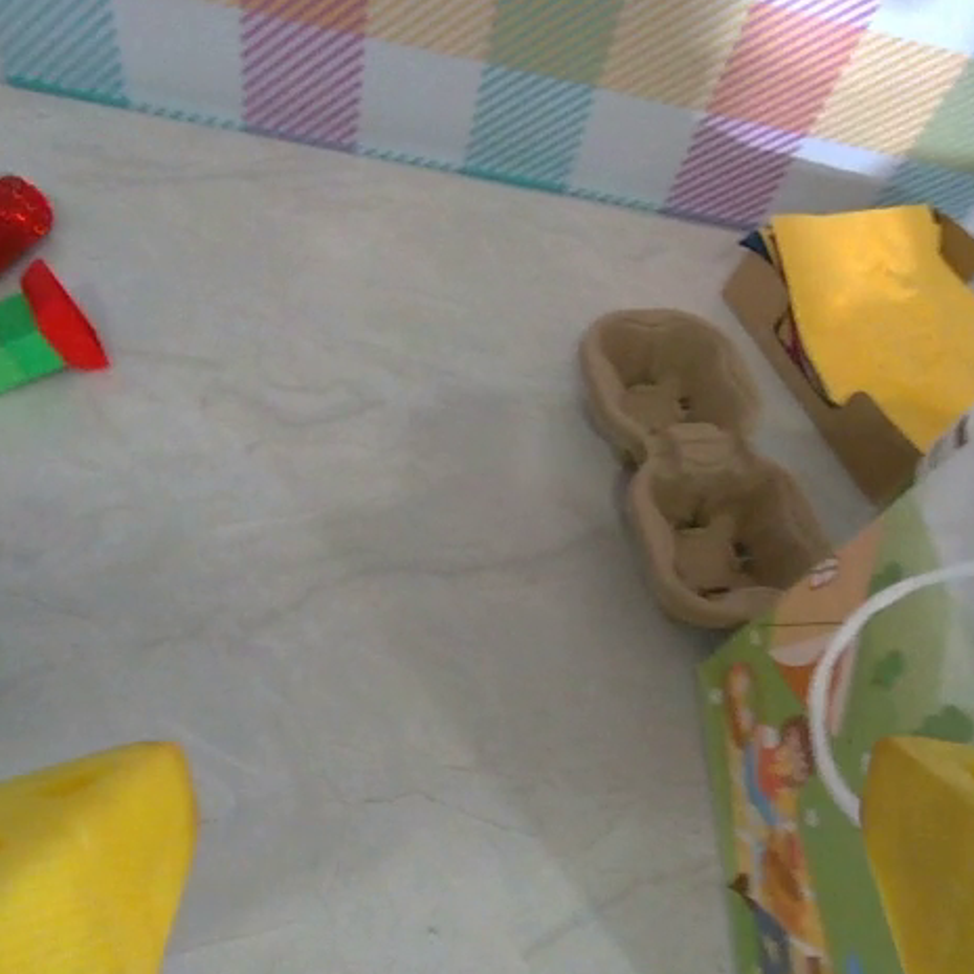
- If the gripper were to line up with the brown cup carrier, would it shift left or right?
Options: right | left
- right
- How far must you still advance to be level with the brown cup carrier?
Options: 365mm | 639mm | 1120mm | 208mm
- 365mm
